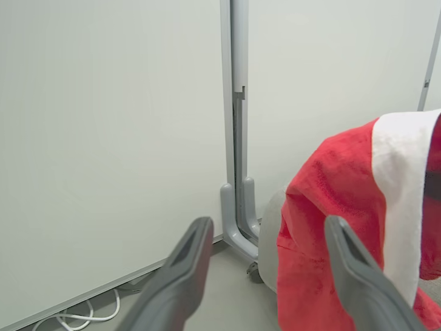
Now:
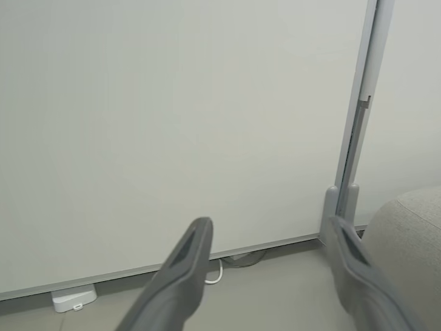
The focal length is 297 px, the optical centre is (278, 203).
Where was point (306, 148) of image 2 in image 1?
[185, 149]
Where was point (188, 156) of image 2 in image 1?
[37, 183]
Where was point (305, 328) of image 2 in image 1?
out of view
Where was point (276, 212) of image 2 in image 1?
[168, 223]
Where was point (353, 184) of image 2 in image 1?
[247, 178]
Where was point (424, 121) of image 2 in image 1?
[304, 104]
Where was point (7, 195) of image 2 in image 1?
out of view
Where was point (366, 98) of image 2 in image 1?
[240, 88]
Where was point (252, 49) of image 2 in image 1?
[90, 45]
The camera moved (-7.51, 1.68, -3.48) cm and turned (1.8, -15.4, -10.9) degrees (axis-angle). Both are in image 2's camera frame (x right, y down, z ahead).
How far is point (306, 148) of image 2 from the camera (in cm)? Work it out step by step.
Match in image 1: (185, 149)
Lens distortion: small
Corrected for the turn = (185, 149) rotated by (-1.8, 15.4, 10.9) degrees = (278, 152)
Shift in x = 278 − 306 = -28 px
Pixels from centre = 278 − 278 = 0 px
Depth = (focal length × move right − pixels from centre × move ahead) / shift = (297 × (-7.51) − 0 × (-3.48)) / (-28) = (-2230.47 − 0) / (-28) = -2230.47 / (-28) = 79.7 cm
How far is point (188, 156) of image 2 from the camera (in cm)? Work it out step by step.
Match in image 1: (37, 183)
Lens distortion: too large to triangulate
Depth by eye ≈ 67.6 cm
